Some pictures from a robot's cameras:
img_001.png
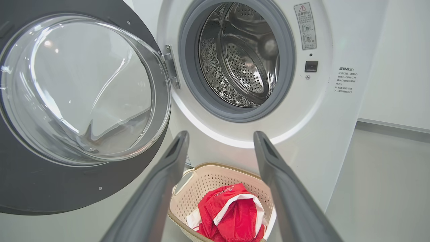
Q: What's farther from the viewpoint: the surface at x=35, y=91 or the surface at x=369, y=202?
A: The surface at x=369, y=202
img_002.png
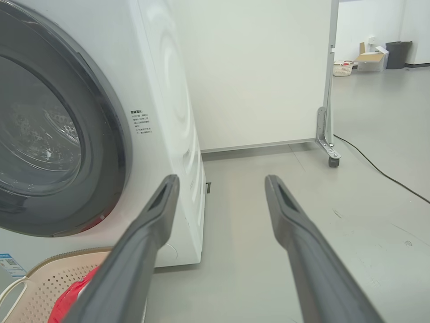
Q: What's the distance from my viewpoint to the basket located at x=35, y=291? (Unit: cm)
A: 49.9cm
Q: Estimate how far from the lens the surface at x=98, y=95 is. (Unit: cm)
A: 33.1cm
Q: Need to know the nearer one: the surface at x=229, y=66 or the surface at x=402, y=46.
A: The surface at x=229, y=66
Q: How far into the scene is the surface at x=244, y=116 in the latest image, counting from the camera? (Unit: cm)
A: 104.1cm
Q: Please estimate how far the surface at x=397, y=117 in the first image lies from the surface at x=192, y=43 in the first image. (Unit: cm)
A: 96.8cm
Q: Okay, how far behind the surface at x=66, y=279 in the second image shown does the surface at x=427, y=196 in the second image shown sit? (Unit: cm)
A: 16.8cm
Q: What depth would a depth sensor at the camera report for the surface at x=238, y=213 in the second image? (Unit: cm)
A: 79.0cm
